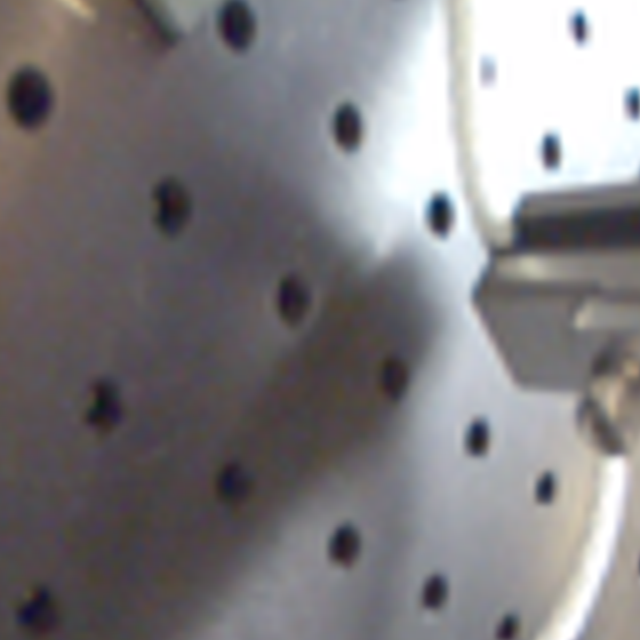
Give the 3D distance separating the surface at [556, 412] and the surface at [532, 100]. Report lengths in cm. ~5.1 cm
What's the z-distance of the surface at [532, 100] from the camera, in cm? I'd say 16.9 cm.
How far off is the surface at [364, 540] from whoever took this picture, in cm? It's roughly 14.8 cm from the lens.
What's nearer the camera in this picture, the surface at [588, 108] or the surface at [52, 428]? Going with the surface at [52, 428].
